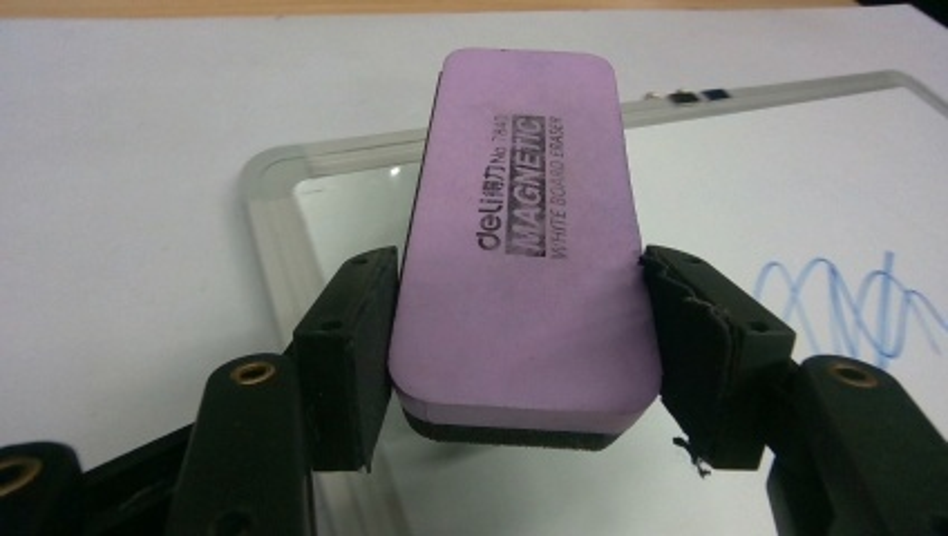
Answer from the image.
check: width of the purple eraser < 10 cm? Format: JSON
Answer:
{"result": true}
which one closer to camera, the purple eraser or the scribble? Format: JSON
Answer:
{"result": "purple eraser"}
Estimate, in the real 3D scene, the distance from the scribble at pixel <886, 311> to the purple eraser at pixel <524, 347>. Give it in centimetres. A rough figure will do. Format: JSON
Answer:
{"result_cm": 21}
